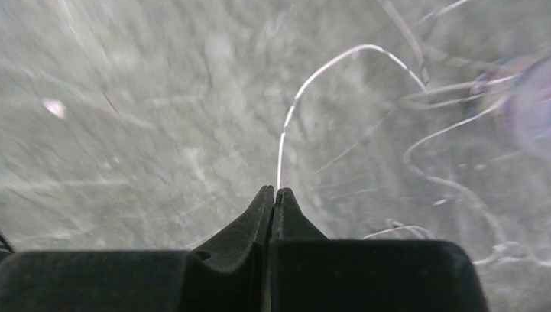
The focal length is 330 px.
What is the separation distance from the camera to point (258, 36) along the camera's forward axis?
7.77 inches

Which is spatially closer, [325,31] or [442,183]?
[325,31]

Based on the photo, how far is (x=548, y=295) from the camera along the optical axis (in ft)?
0.943

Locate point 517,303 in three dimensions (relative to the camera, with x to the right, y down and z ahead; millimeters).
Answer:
(218, 133, 286)

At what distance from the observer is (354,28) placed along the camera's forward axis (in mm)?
201

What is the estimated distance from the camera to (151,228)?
8.91 inches

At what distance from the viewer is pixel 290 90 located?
8.22 inches

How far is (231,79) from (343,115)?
7.6 cm

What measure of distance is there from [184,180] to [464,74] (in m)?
0.200

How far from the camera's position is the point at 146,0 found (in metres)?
0.186

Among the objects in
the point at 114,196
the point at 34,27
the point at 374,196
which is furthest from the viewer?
the point at 374,196

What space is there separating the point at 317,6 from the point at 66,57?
0.147 metres

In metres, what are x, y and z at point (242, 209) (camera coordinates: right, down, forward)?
(-0.022, 0.036, 0.229)

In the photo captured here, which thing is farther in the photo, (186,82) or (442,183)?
(442,183)

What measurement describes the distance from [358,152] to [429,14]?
99mm

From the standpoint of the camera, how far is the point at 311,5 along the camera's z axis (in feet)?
0.640

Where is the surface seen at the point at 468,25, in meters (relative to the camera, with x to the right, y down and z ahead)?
(0.126, -0.085, 0.208)

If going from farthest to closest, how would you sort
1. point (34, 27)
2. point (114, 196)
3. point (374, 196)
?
point (374, 196), point (114, 196), point (34, 27)

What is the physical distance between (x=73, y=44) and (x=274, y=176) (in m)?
0.140

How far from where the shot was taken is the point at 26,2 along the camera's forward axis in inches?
7.11

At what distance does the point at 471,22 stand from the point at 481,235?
0.537 feet

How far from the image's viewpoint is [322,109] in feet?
0.705
